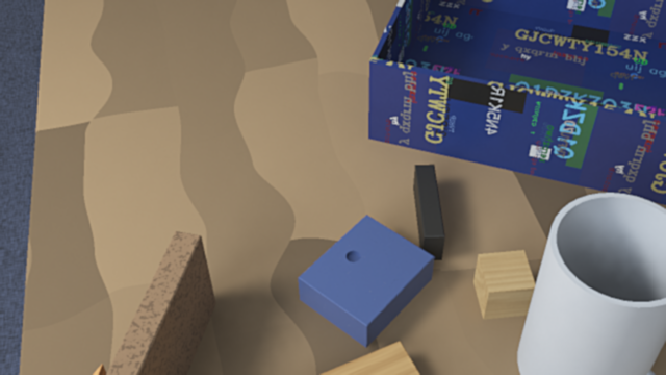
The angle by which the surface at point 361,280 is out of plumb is 90°.
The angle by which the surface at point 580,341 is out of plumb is 0°.
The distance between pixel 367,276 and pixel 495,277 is 7.9 centimeters.
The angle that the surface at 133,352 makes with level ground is 0°.
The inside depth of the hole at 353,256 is 0.4 centimeters.
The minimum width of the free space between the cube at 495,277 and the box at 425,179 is 2.6 centimeters.
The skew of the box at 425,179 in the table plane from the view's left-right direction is 89°.
